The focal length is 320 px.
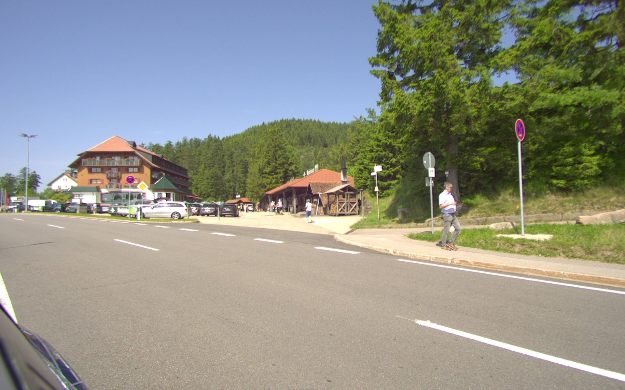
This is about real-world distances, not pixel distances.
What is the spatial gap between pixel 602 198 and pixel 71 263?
672 inches

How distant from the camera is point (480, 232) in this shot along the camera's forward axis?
992 cm

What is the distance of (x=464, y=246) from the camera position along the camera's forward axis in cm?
921

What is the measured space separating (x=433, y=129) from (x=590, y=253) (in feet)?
25.1

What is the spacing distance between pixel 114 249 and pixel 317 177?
32957 mm

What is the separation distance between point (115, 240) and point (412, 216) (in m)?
14.0

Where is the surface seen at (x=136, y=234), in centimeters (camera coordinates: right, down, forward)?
(-741, 170, 1405)

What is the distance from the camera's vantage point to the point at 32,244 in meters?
11.6

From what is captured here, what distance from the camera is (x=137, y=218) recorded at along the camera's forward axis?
25.9 metres

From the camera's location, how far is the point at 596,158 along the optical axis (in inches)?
491

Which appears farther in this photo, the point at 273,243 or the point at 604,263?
the point at 273,243

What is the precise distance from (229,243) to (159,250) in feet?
6.73

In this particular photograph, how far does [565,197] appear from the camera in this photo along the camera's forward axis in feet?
42.2

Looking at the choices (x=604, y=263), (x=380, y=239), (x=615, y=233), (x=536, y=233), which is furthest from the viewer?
(x=380, y=239)

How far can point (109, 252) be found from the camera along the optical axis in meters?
9.12

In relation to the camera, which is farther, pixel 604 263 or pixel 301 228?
pixel 301 228

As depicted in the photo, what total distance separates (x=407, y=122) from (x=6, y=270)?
13182 mm

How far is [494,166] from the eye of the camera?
14637mm

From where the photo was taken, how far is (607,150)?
44.6 ft

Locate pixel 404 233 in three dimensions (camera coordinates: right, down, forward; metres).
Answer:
(3.89, 1.56, 13.00)

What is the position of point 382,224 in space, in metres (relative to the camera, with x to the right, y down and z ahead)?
(3.97, 1.60, 17.26)

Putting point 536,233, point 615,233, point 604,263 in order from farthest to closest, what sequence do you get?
1. point 536,233
2. point 615,233
3. point 604,263

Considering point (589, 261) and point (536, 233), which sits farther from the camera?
point (536, 233)
